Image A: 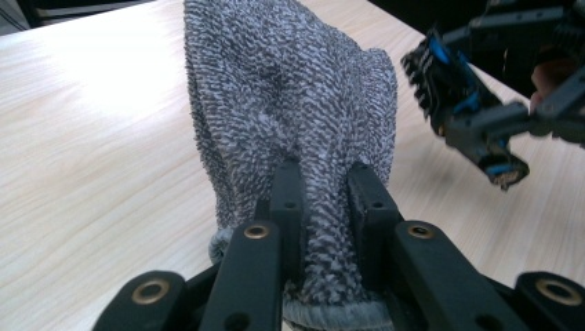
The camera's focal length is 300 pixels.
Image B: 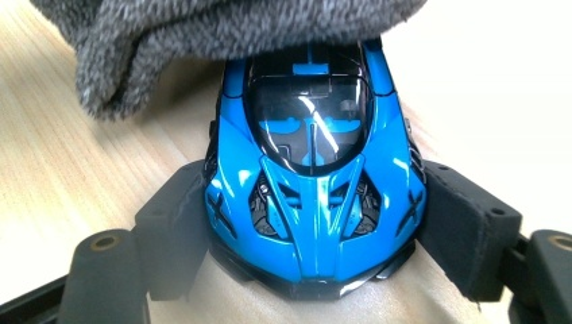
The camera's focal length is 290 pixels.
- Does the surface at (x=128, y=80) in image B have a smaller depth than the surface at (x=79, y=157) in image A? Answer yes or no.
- yes
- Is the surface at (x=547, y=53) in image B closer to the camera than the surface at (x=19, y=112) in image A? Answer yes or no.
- yes
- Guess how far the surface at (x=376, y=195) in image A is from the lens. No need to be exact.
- 80 mm
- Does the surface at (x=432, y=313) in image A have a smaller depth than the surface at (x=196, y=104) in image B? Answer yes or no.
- yes
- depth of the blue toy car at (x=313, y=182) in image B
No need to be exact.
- 77 mm
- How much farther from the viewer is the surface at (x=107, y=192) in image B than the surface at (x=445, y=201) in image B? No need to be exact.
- 39 mm
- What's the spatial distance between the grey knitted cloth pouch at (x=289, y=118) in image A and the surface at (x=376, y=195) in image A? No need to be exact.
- 41 mm
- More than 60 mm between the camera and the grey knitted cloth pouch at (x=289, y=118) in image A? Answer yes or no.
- yes
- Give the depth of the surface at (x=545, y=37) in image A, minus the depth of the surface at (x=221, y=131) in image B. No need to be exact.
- 104 mm
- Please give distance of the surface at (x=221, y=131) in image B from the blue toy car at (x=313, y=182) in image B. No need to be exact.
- 30 mm
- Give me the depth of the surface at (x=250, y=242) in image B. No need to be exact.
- 73 mm
